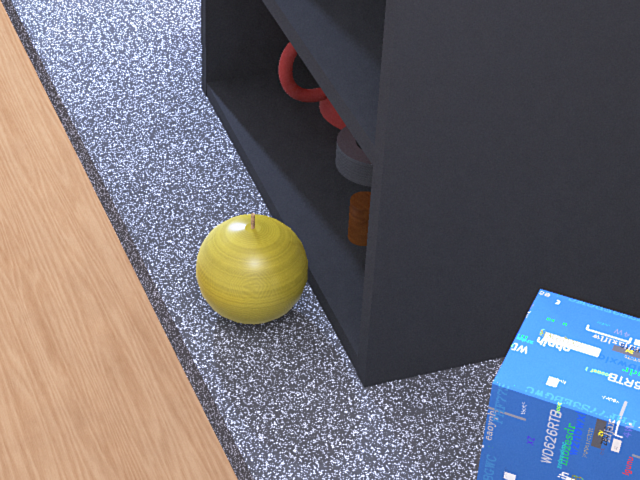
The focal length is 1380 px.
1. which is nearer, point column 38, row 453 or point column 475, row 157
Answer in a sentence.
Weighing point column 38, row 453 against point column 475, row 157 for camera distance, the nearer is point column 475, row 157.
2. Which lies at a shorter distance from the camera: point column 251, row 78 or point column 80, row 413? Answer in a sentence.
Weighing point column 251, row 78 against point column 80, row 413 for camera distance, the nearer is point column 251, row 78.
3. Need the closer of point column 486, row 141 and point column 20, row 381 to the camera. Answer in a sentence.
Of point column 486, row 141 and point column 20, row 381, nearest the camera position is point column 486, row 141.
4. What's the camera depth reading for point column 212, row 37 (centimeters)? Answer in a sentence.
The image puts point column 212, row 37 at a depth of 104.7 centimeters.
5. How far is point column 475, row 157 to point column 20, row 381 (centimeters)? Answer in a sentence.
Going straight from point column 475, row 157 to point column 20, row 381 covers 143.8 centimeters.
